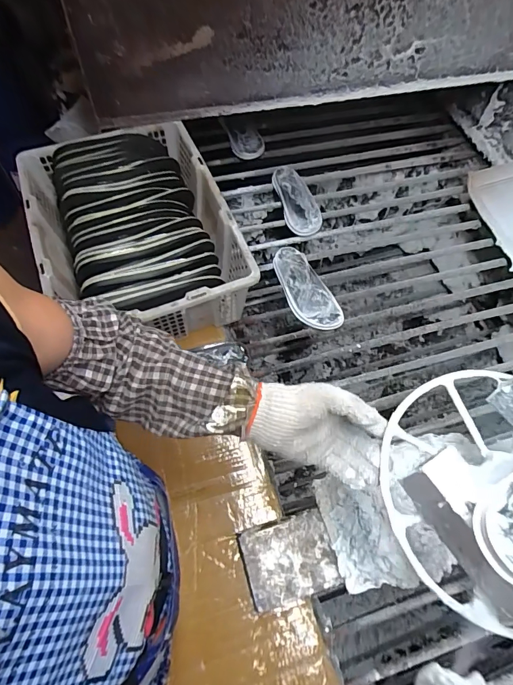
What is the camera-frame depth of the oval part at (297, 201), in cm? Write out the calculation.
Edges: (286, 166), (310, 236)
Actual size across the view ≈ 19.9 cm
Size in pixels = √((310 − 286)² + (236 − 166)²) = 74 px
Focal length ≈ 400 px
Distance = focal length × actual size ÷ size in pixels = 400 × 19.9 ÷ 74 = 107.6 cm
